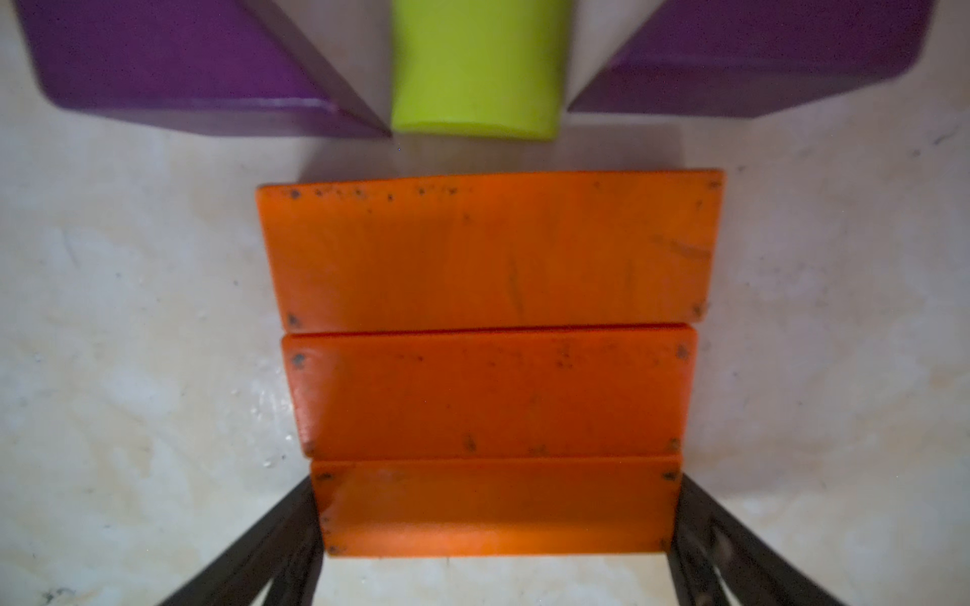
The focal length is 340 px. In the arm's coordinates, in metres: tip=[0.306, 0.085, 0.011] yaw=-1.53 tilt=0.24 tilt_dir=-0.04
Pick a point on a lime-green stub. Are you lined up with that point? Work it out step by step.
Lime-green stub: at (475, 68)
Where the gripper would land: (488, 493)
Error right in the picture ≈ -0.003 m
Error up in the picture ≈ 0.093 m
Picture right, in the arm's axes = (cos(yaw), sin(yaw)) = (cos(-1.53), sin(-1.53)) = (0.041, -0.999)
Picture up, in the arm's axes = (-sin(yaw), cos(yaw)) = (0.999, 0.041)
Move = error right × picture right + error up × picture up = -0.003 × (0.041, -0.999) + 0.093 × (0.999, 0.041) = (0.093, 0.007) m
Target = tip + move = (0.306, 0.085) + (0.093, 0.007) = (0.399, 0.092) m
Length of the move = √(0.093² + 0.007²) = 0.093 m
Lined up (within 0.02 m)? 0.093 ≥ 0.02, so no
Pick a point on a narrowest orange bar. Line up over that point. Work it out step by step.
Narrowest orange bar: at (493, 506)
Where the gripper would land: (488, 493)
Error right in the picture ≈ 0.001 m
Error up in the picture ≈ 0.006 m (measured parallel to the ground, though from here the point appears below the landing spot)
Picture right, in the arm's axes = (cos(yaw), sin(yaw)) = (cos(-1.53), sin(-1.53)) = (0.041, -0.999)
Picture up, in the arm's axes = (-sin(yaw), cos(yaw)) = (0.999, 0.041)
Move = error right × picture right + error up × picture up = 0.001 × (0.041, -0.999) + 0.006 × (0.999, 0.041) = (0.006, -0.001) m
Target = tip + move = (0.306, 0.085) + (0.006, -0.001) = (0.312, 0.084) m
Length of the move = √(0.006² + (-0.001)²) = 0.006 m
Lined up before moving (within 0.02 m)? 0.006 < 0.02, so yes
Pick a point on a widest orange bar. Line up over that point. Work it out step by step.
Widest orange bar: at (488, 252)
Where the gripper would land: (488, 493)
Error right in the picture ≈ 0.000 m
Error up in the picture ≈ 0.064 m
Picture right, in the arm's axes = (cos(yaw), sin(yaw)) = (cos(-1.53), sin(-1.53)) = (0.041, -0.999)
Picture up, in the arm's axes = (-sin(yaw), cos(yaw)) = (0.999, 0.041)
Move = error right × picture right + error up × picture up = 0.000 × (0.041, -0.999) + 0.064 × (0.999, 0.041) = (0.064, 0.003) m
Target = tip + move = (0.306, 0.085) + (0.064, 0.003) = (0.370, 0.088) m
Length of the move = √(0.064² + 0.003²) = 0.064 m
Lined up before moving (within 0.02 m)? 0.064 ≥ 0.02, so no
